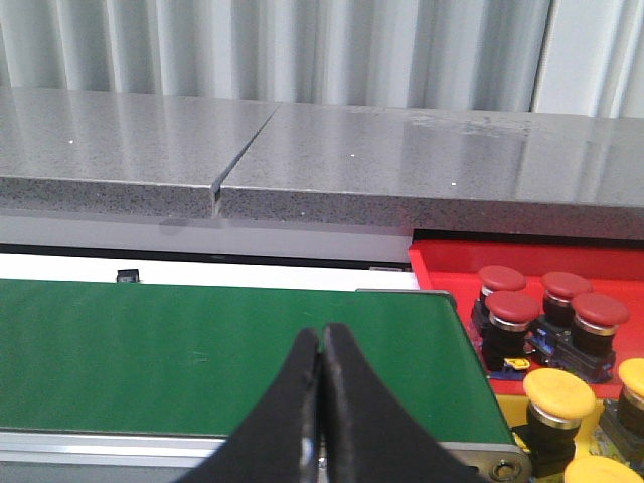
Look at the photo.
Query: Locate the green conveyor belt and estimate the distance from the camera (centimeters). Not visible? Then just say missing.
Result: (201, 352), 31.2 cm
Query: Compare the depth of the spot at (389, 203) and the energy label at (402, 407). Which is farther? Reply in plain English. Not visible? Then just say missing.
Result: missing
Query: What depth would a depth sensor at the camera report for the spot at (427, 26)? Reply in plain English.
Result: It's about 103.2 cm away.
Query: Find the depth of the spot at (81, 93). Reply in plain English.
Result: It's about 104.7 cm away.
